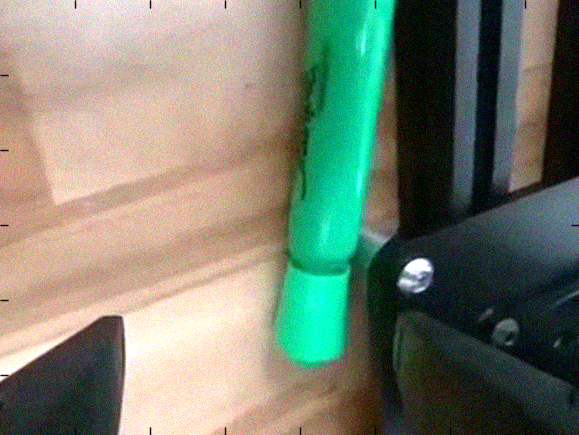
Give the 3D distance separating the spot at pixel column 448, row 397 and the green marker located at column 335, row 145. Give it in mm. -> Around 64mm.
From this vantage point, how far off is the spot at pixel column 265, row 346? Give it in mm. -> 167mm.
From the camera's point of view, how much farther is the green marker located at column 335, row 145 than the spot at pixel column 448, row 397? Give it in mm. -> 46mm farther.
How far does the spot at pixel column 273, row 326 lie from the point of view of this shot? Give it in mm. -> Close to 165mm.
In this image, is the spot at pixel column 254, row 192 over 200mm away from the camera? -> Nope.
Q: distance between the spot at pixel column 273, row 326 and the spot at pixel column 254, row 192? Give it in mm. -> Around 41mm.
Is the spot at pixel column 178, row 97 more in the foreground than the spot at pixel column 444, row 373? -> Nope.
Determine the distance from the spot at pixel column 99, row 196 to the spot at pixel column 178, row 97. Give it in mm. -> roughly 28mm
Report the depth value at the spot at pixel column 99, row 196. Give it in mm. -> I'd say 126mm.
